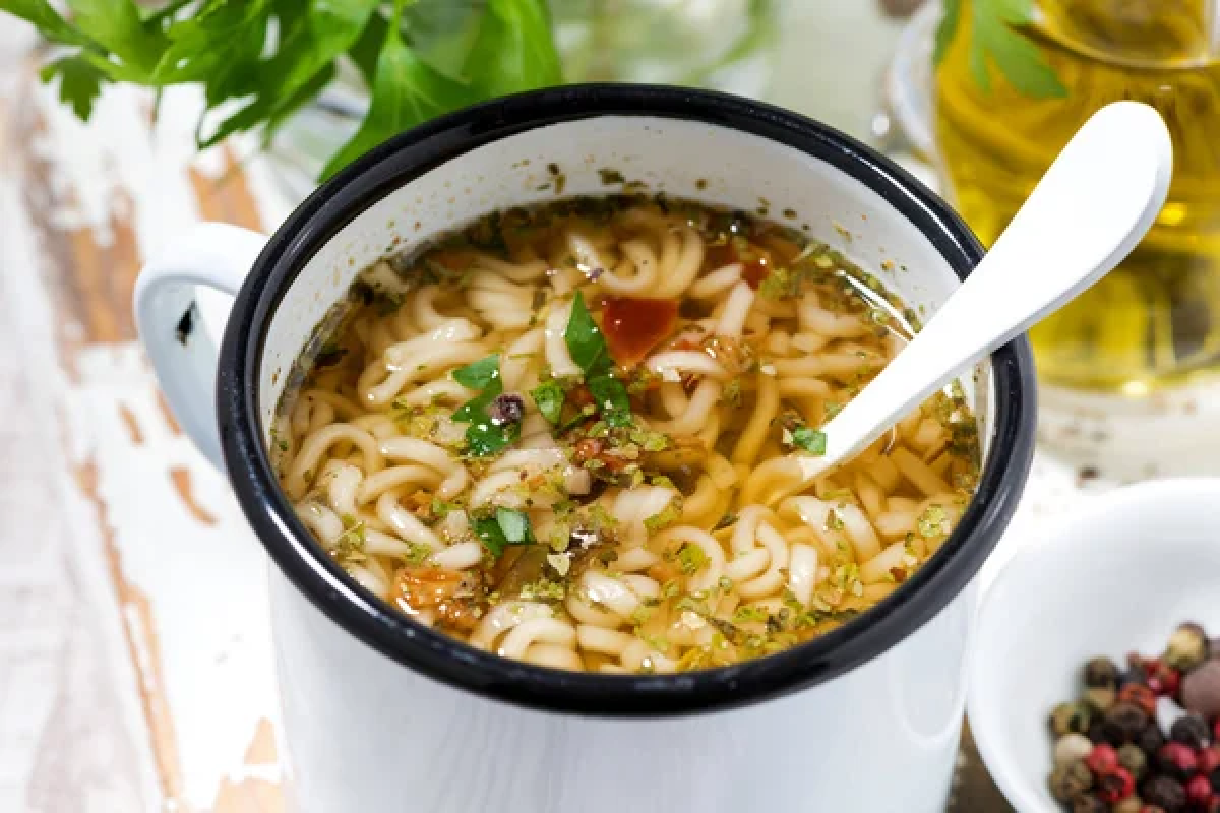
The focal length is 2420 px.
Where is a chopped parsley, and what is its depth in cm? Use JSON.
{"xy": [596, 364], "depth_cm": 31.3}
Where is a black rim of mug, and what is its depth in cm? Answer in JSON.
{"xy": [564, 683], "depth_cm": 24.2}
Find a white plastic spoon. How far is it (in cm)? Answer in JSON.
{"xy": [1023, 269], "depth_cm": 27.7}
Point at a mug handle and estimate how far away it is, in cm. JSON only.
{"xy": [184, 322], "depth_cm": 30.2}
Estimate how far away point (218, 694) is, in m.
0.346
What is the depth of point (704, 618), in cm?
28.3
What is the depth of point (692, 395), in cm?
31.2
